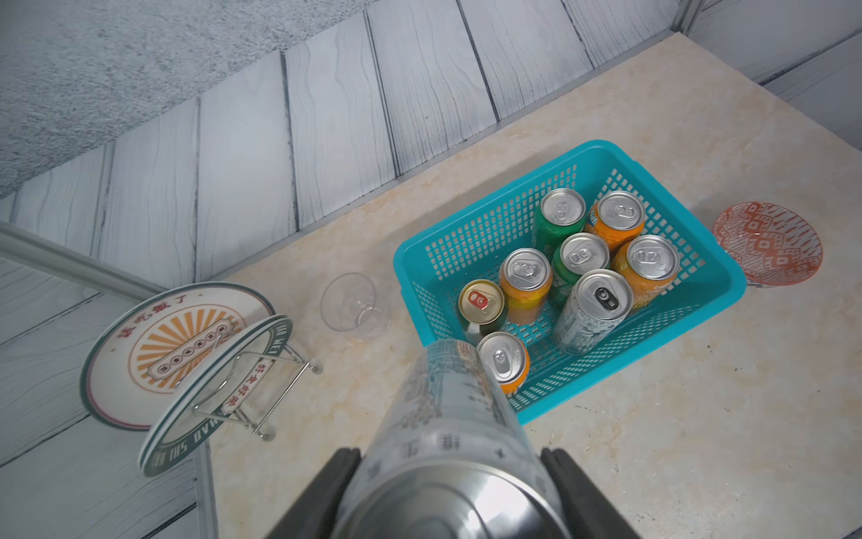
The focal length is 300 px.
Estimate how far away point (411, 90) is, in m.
0.507
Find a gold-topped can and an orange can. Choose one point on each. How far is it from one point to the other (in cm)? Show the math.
Gold-topped can: pixel (483, 309), depth: about 35.1 cm
Orange can: pixel (617, 216), depth: about 36.0 cm
Offset in the image plane: about 19.2 cm
Depth offset = 36.0 - 35.1 = 0.9 cm
Total distance = sqrt(offset in the image plane^2 + depth offset^2) = sqrt(19.2^2 + 0.9^2) = 19.2 cm
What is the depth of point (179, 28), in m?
0.338
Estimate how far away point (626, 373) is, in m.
0.401
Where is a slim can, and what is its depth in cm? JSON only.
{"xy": [597, 307], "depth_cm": 29.5}
